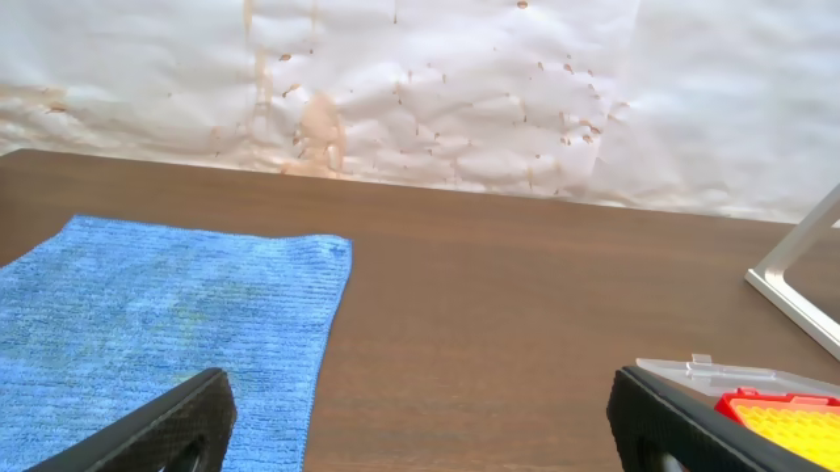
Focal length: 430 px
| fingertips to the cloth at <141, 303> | 0.338 m |
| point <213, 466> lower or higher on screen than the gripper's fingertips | lower |
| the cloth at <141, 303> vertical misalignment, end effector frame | down 0.130 m |
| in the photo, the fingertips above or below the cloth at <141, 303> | below |
